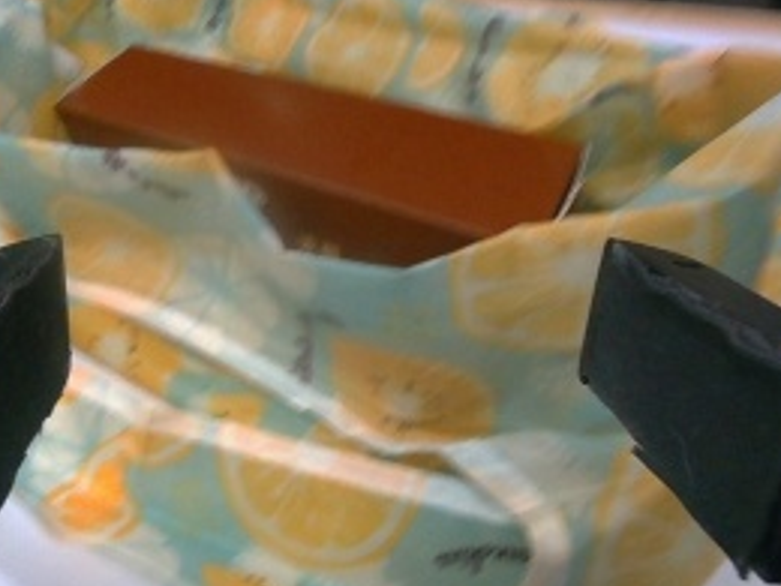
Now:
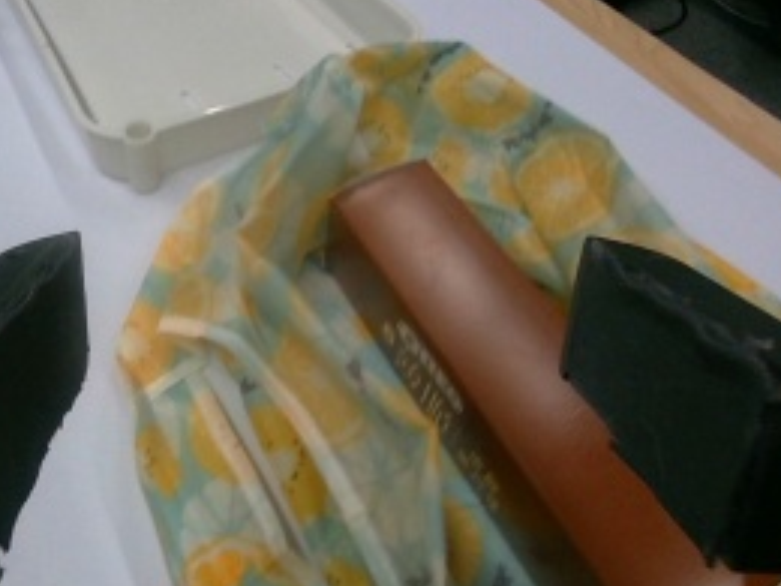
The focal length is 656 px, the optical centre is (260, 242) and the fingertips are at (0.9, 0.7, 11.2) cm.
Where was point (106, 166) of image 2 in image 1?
out of view
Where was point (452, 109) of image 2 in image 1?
[145, 17]
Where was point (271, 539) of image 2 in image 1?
[133, 413]
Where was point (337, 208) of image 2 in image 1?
[64, 111]
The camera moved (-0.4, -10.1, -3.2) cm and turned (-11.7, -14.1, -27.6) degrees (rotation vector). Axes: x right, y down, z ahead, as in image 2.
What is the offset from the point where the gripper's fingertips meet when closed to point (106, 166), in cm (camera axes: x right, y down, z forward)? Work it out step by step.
Match in image 1: out of view, so can't triangulate
Estimated depth ~ 33.9 cm
Right of the camera = (x - centre x) * depth / focal length = (106 - 260) * 33.9 / 656 = -8.0 cm
Down from the camera = (y - centre y) * depth / focal length = (166 - 242) * 33.9 / 656 = -3.9 cm
From the fingertips = (right, down, depth) - fingertips = (-8.0, -3.9, 33.9) - (0.9, 0.7, 11.2) = (-8.9, -4.6, 22.7) cm
Between the fingers? no
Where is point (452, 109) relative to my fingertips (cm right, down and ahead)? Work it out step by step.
Match in image 1: (145, 17)
Lens distortion: small
Without the rotation = (145, 17) rotated by (11.7, 14.1, 27.6) degrees = (463, -136)
Parallax in y = -136 - 109 = -245 px
Pixels from centre = -136 - 242 = -378 px
Depth = (focal length * move down - pixels from centre * move ahead) / parallax = (656 * (-10.1) - (-378) * (-3.2)) / (-245) = (-6625.6 - 1209.6) / (-245) = -7835.2 / (-245) = 32.0 cm
Right of the camera = (x - centre x) * depth / focal length = (452 - 260) * 32.0 / 656 = 9.4 cm
Down from the camera = (y - centre y) * depth / focal length = (109 - 242) * 32.0 / 656 = -6.5 cm
From the fingertips = (right, down, depth) - fingertips = (9.4, -6.5, 32.0) - (0.9, 0.7, 11.2) = (8.5, -7.2, 20.8) cm
Between the fingers? no
